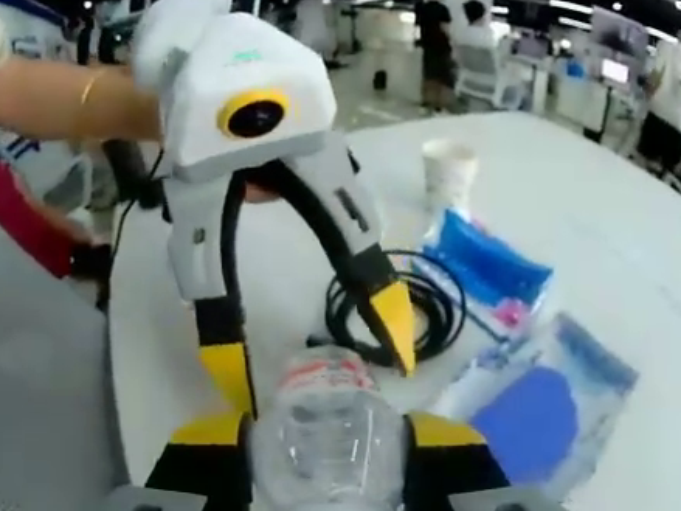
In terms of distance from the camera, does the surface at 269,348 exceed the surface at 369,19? no
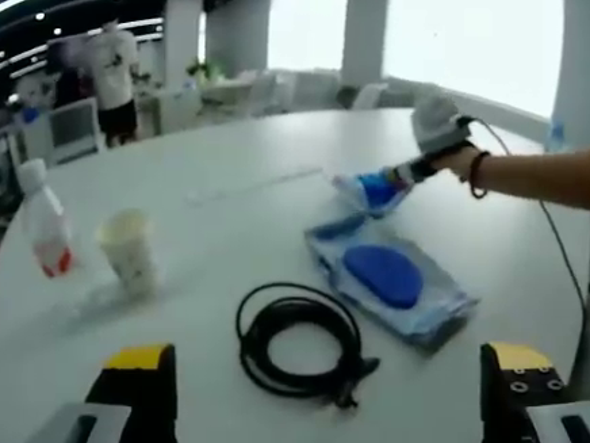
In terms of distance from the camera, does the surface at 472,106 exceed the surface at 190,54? no
